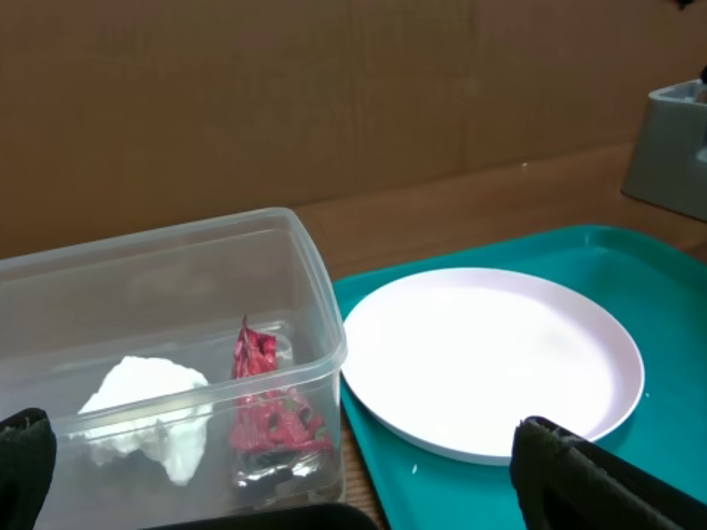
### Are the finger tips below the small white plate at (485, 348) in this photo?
Yes.

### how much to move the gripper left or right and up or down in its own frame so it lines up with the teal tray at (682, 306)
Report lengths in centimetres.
29.3 centimeters right, 10.8 centimeters down.

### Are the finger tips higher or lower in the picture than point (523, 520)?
Higher.

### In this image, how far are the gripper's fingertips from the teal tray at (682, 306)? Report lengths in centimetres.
Roughly 38.9 centimeters.

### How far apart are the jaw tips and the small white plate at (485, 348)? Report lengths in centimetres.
Roughly 28.2 centimeters.

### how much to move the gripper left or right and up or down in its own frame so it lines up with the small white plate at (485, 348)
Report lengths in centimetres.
14.2 centimeters right, 12.8 centimeters down.

